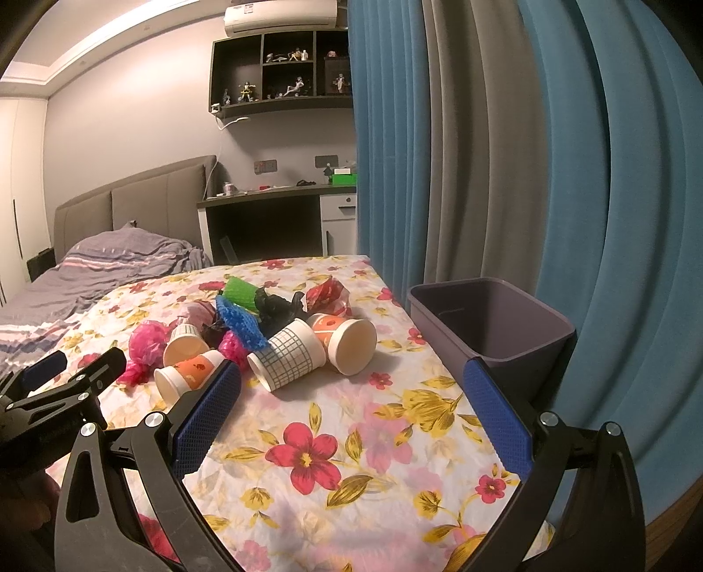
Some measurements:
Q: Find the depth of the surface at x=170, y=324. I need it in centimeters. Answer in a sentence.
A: The depth at the surface at x=170, y=324 is 43 centimeters.
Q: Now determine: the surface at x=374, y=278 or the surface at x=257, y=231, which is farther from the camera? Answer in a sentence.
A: Of the surface at x=374, y=278 and the surface at x=257, y=231, the more distant from the viewpoint is the surface at x=257, y=231.
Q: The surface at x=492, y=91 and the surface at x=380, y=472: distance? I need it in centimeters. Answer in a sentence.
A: The segment joining the surface at x=492, y=91 and the surface at x=380, y=472 has a length of 60 centimeters.
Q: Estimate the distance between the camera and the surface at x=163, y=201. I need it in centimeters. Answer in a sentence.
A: From the lens, the surface at x=163, y=201 is about 146 centimeters away.
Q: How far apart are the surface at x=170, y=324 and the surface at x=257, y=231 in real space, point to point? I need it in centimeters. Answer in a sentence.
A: Going straight from the surface at x=170, y=324 to the surface at x=257, y=231 covers 135 centimeters.
